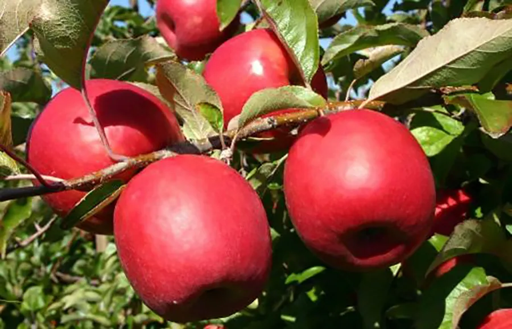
Find the depth of the apple near (192, 239). -> 502 mm
In this image, which is closer: the spot at pixel (150, 207) or the green leaf near (372, 38)? -> the spot at pixel (150, 207)
Is the spot at pixel (357, 151) in excess of 200 mm from the lens? True or false? -> true
Between the green leaf near (372, 38) and the apple near (192, 239), how far is it? -> 201 mm
Measure the spot at pixel (189, 147) to the spot at pixel (333, 254), straight line. -> 96 mm
The spot at pixel (150, 207) is how far from the spot at pixel (357, 151)? -> 103 mm
